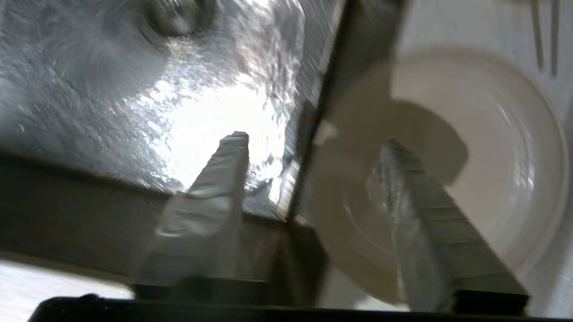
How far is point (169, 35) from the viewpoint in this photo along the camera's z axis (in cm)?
40.4

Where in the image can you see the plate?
(484,147)
